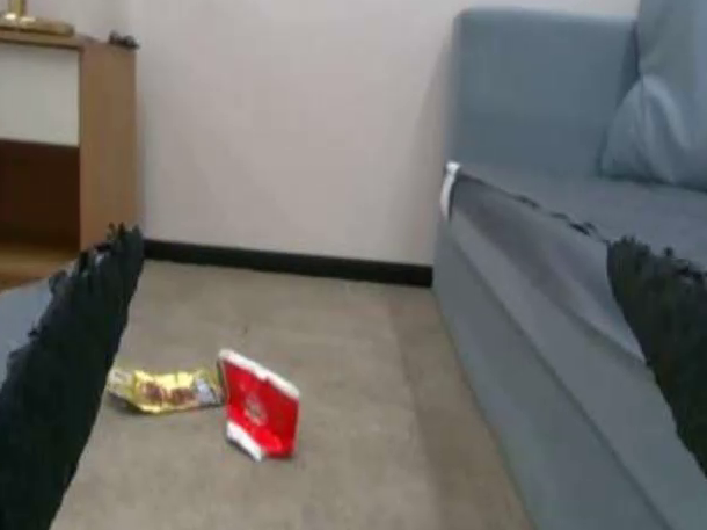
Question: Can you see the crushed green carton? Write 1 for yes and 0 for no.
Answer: 0

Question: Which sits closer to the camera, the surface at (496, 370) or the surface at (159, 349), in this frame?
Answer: surface at (496, 370)

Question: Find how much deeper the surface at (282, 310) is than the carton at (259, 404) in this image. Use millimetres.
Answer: 505

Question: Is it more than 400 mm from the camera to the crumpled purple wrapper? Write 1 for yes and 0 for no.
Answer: No crumpled purple wrapper in view.

